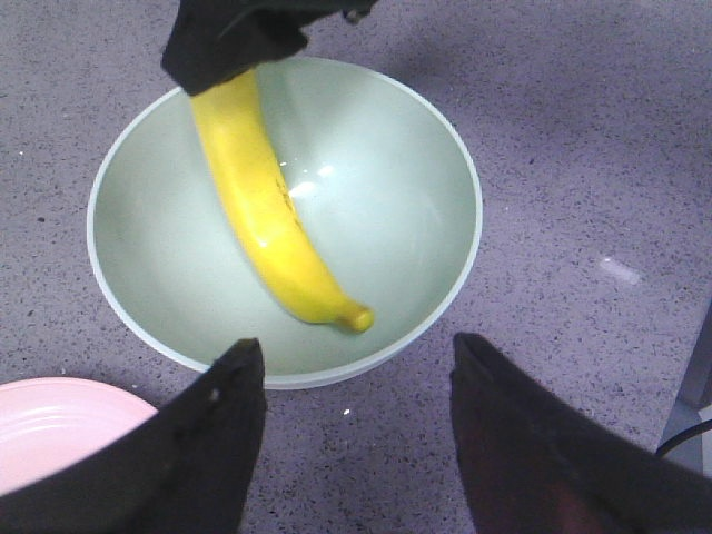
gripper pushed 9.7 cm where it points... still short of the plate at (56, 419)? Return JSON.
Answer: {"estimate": true}
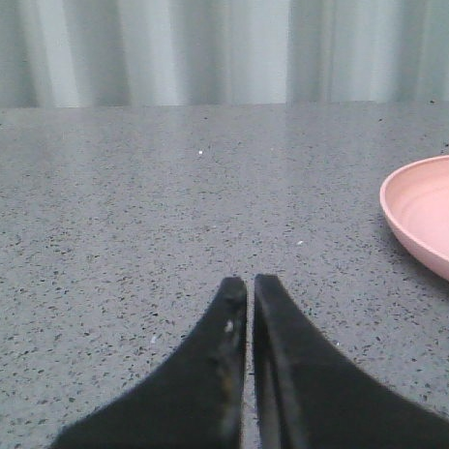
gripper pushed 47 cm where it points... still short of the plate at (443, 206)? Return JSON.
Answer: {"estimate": false}
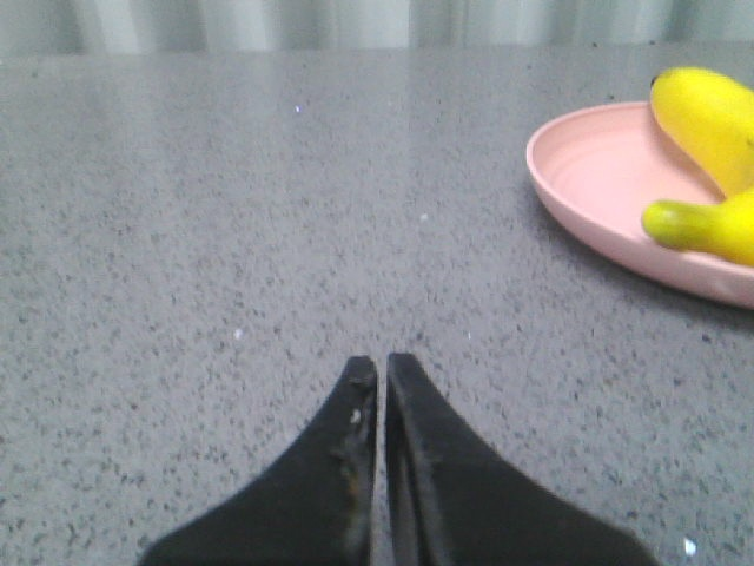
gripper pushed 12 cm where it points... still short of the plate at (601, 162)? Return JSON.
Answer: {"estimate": true}
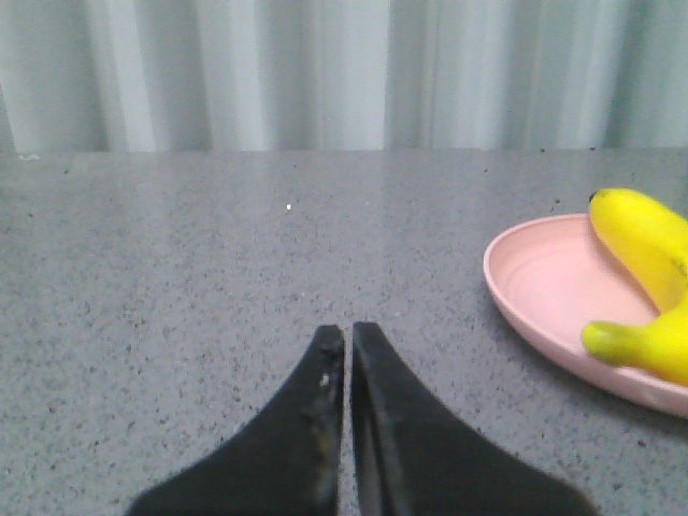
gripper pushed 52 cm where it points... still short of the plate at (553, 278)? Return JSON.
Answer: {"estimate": false}
